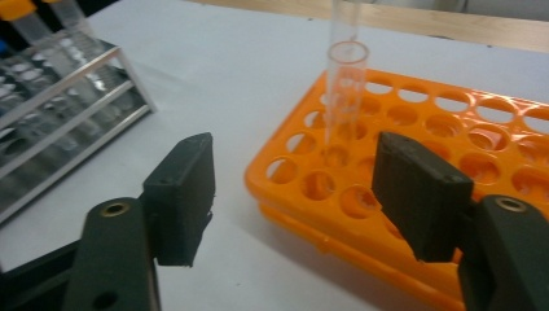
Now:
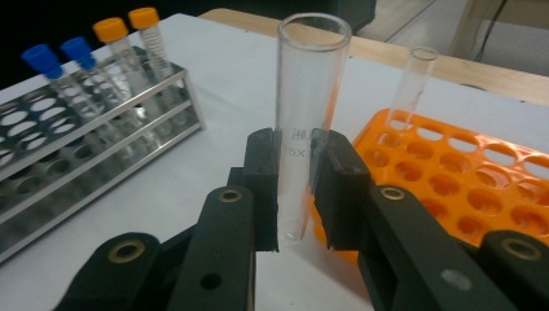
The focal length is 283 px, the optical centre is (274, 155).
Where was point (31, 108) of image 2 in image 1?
out of view
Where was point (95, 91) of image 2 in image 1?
[17, 80]
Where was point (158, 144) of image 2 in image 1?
[104, 131]
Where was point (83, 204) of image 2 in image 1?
[24, 202]
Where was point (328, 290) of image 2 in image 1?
[277, 266]
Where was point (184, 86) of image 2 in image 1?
[122, 65]
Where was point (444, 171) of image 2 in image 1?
[391, 126]
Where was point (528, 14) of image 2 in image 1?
out of view
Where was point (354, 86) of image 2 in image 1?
[313, 49]
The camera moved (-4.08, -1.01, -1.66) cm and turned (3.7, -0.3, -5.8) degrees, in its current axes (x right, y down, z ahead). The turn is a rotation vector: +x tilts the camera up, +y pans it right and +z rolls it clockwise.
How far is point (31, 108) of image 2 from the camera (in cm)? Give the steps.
In image 1: out of view, so can't triangulate
Depth by eye ≈ 24.2 cm
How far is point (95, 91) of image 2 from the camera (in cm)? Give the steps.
In image 1: (17, 80)
Lens distortion: small
With the camera's turn undone = (17, 80) rotated by (-3.7, 0.3, 5.8) degrees = (32, 75)
Disparity in x = 32 − 95 = -63 px
Pixels from centre = 32 − 274 = -242 px
Depth = (focal length × move right − pixels from centre × move ahead) ÷ disparity = (283 × (-4.08) − (-242) × (-1.66)) ÷ (-63) = (-1154.64 − 401.72) ÷ (-63) = -1556.36 ÷ (-63) = 24.7 cm
